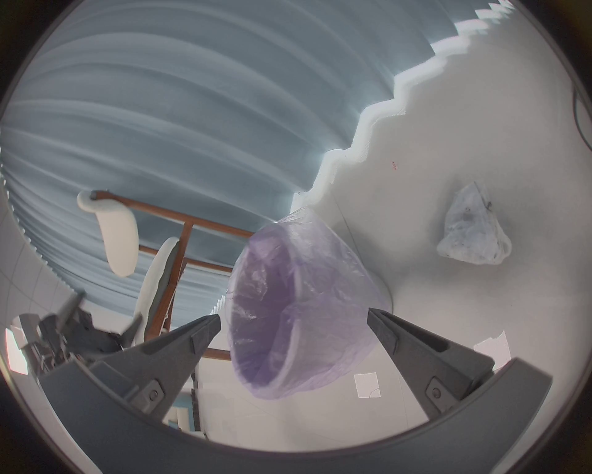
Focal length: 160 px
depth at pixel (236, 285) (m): 0.293
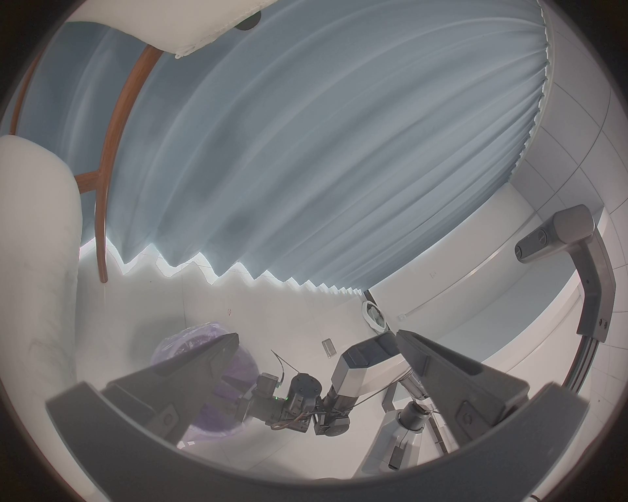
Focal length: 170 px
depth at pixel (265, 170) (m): 0.476
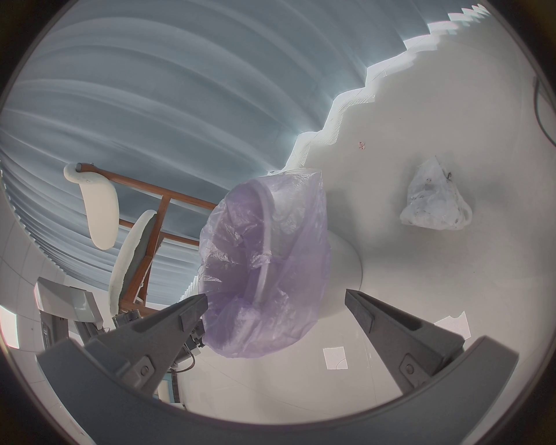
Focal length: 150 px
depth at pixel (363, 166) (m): 0.333
